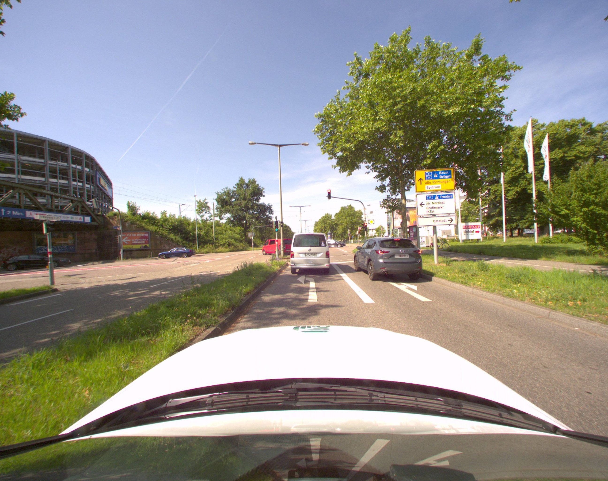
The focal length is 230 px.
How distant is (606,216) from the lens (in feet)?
36.1

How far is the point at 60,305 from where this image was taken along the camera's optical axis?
6.77m

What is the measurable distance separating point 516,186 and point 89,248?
67.3m

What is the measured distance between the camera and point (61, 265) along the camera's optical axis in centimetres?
2283

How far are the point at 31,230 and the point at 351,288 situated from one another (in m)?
44.0

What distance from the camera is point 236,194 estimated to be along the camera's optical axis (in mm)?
67495

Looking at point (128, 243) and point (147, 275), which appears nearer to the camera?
point (147, 275)

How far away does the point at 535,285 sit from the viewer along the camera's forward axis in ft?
19.7

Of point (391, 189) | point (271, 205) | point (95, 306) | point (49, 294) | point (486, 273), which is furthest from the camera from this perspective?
point (271, 205)

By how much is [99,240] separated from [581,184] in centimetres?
4816

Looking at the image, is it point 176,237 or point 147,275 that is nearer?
point 147,275

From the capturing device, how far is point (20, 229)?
96.5 feet

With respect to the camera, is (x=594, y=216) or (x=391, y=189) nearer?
(x=594, y=216)

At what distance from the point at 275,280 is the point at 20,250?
3972 centimetres

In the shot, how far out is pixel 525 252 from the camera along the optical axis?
1543cm

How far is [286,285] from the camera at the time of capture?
7910 mm

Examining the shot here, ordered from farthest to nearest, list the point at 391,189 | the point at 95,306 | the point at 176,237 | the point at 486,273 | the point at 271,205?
the point at 271,205
the point at 176,237
the point at 391,189
the point at 486,273
the point at 95,306

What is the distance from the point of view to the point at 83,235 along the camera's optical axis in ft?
104

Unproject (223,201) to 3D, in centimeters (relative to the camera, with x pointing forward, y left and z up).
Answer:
(6668, 2472, 1095)

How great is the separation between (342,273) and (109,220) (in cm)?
3883

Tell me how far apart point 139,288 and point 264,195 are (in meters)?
65.8

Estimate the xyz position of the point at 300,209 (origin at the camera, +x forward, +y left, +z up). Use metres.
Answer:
(56.39, 1.93, 7.15)

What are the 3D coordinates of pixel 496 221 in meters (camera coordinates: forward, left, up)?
(44.87, -37.09, 3.40)
